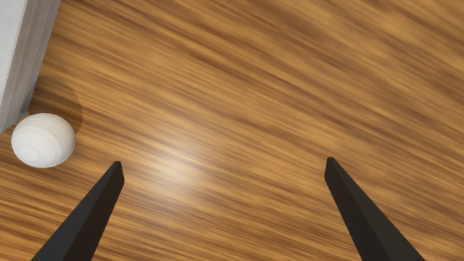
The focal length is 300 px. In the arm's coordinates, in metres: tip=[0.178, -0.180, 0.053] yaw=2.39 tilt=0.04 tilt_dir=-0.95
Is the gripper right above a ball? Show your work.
Ball: pixel (43, 140)
Spot straight below the gripper: (228, 105)
Gap right in the image ≈ -0.123 m
Gap up in the image ≈ -0.011 m
Image right, in the arm's axes = (cos(yaw), sin(yaw)) = (cos(2.39), sin(2.39)) = (-0.731, 0.683)
Image up, in the arm's axes = (-sin(yaw), cos(yaw)) = (-0.683, -0.731)
Move = gap right × image right + gap up × image up = -0.123 × (-0.731, 0.683) + (-0.011) × (-0.683, -0.731) = (0.097, -0.076) m
Target = tip + move = (0.178, -0.180) + (0.097, -0.076) = (0.275, -0.256) m
Length of the move = √(0.097² + (-0.076)²) = 0.123 m
Lined up (within 0.02 m)? 0.123 ≥ 0.02, so no
